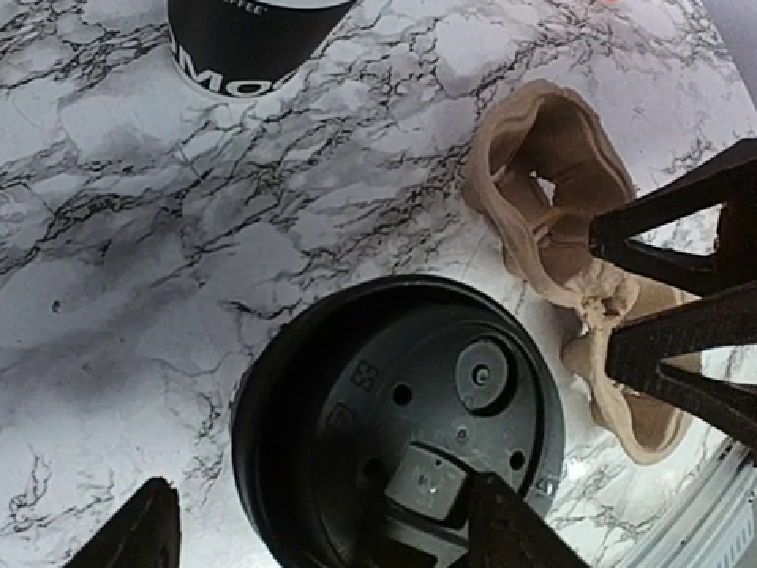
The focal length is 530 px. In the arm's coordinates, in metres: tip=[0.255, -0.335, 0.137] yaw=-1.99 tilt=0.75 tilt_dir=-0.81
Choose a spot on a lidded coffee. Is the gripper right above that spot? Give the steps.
Lidded coffee: pixel (397, 453)
Going straight down, the gripper lands at: (313, 496)
Gap right in the image ≈ 0.020 m
Gap up in the image ≈ 0.008 m
Image right, in the arm's axes = (cos(yaw), sin(yaw)) = (cos(-1.99), sin(-1.99)) = (-0.407, -0.913)
Image up, in the arm's axes = (-sin(yaw), cos(yaw)) = (0.913, -0.407)
Move = gap right × image right + gap up × image up = 0.020 × (-0.407, -0.913) + 0.008 × (0.913, -0.407) = (-0.001, -0.022) m
Goal = tip + move = (0.255, -0.335) + (-0.001, -0.022) = (0.254, -0.357) m
Distance to move = √((-0.001)² + (-0.022)²) = 0.022 m
Lined up (within 0.02 m)? 0.022 ≥ 0.02, so no
